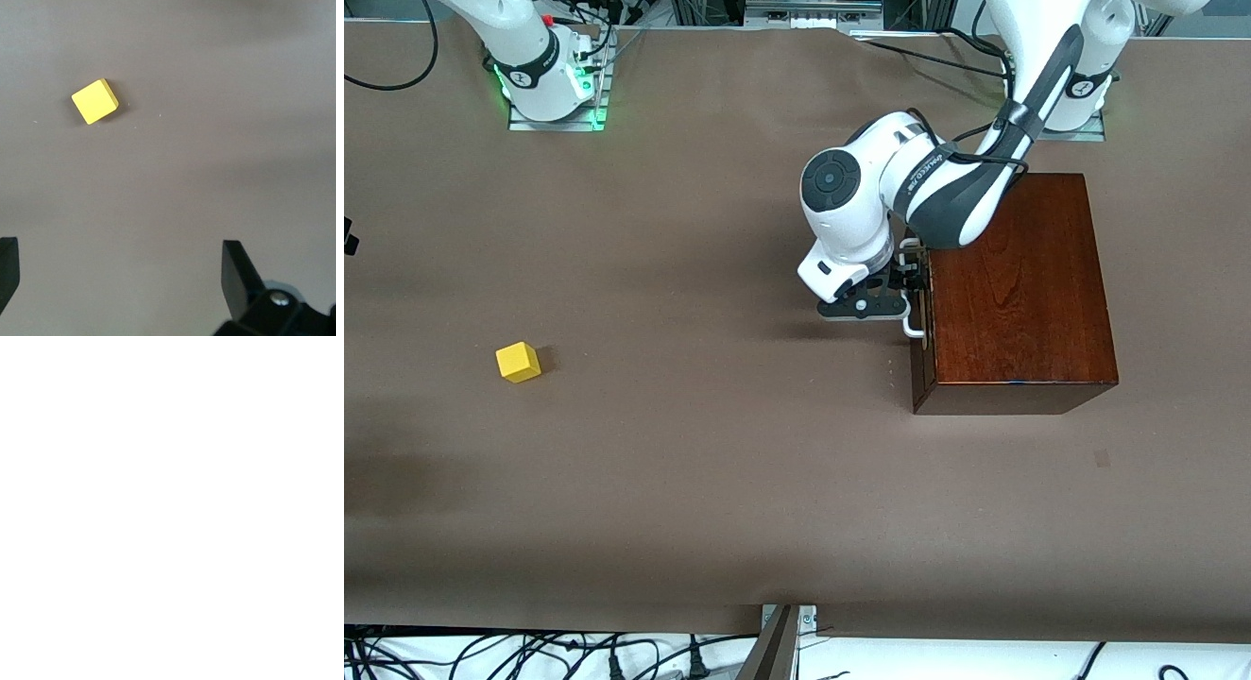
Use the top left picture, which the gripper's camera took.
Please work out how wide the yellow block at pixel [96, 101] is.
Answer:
Approx. 57 mm
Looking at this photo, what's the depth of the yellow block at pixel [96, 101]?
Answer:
Approx. 498 mm
